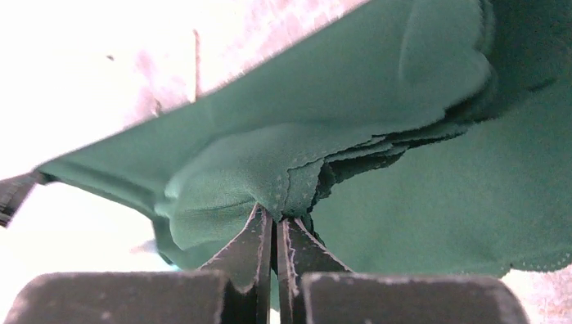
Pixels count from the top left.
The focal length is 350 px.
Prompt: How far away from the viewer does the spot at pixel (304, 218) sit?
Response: 13.0 centimeters

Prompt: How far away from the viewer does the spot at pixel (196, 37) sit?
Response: 48.2 centimeters

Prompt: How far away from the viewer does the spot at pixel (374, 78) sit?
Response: 22.7 centimeters

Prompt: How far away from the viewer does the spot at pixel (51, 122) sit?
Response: 80.2 centimeters

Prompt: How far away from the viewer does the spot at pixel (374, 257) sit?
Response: 30.2 centimeters

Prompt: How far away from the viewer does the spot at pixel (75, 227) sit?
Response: 84.7 centimeters

